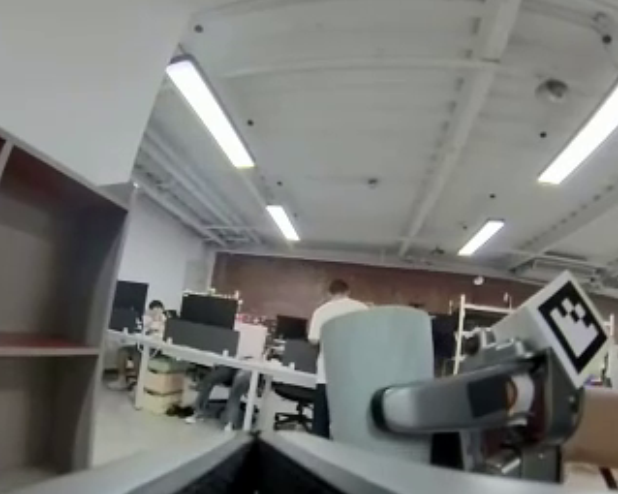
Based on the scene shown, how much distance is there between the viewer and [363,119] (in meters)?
2.515

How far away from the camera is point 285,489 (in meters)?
0.077

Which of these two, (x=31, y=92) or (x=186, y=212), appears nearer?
(x=31, y=92)

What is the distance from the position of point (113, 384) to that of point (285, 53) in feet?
12.644

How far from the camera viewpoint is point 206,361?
231.1cm

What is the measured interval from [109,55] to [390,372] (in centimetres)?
82.3

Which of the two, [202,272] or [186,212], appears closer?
[186,212]

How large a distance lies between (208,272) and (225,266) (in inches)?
12.72

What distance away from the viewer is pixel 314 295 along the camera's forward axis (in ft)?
15.097

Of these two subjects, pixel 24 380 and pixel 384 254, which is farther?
pixel 384 254

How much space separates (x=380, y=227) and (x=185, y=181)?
291.4 centimetres

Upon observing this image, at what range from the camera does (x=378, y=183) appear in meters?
3.472

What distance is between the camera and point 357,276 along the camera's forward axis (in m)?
4.698

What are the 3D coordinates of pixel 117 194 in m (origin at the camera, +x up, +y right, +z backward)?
(0.117, -0.373, -0.505)

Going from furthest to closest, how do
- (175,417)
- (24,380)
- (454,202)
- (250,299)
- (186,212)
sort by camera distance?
1. (250,299)
2. (186,212)
3. (454,202)
4. (175,417)
5. (24,380)

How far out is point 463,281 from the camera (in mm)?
4631

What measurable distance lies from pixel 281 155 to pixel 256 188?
0.618 m

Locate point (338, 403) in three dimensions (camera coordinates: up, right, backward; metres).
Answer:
(-0.102, 0.022, -0.178)

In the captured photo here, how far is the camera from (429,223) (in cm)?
436.4

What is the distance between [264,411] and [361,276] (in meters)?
2.641

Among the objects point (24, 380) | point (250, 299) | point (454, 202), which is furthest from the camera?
point (250, 299)

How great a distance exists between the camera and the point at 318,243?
4.705 meters

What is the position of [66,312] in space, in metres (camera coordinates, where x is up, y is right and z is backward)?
(-0.119, -0.477, -0.446)
